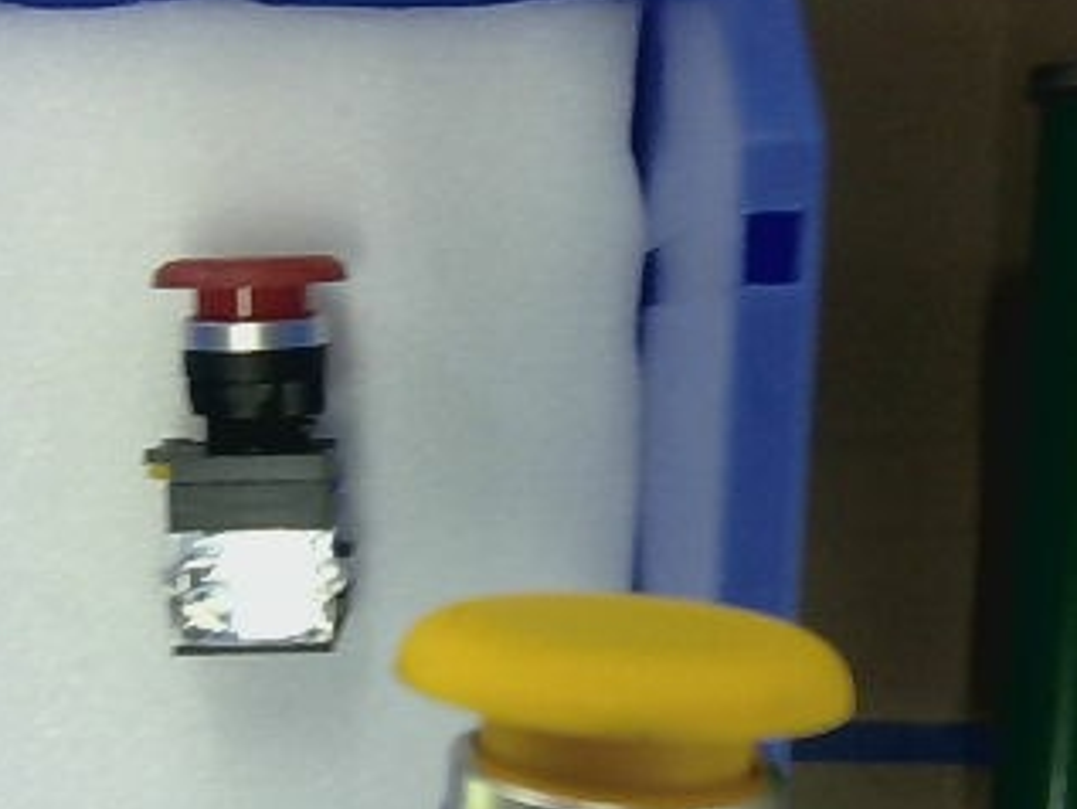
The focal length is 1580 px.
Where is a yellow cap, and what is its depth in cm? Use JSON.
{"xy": [616, 698], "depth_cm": 13.2}
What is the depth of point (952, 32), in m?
0.348
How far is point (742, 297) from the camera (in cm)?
22.4
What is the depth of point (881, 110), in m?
0.348
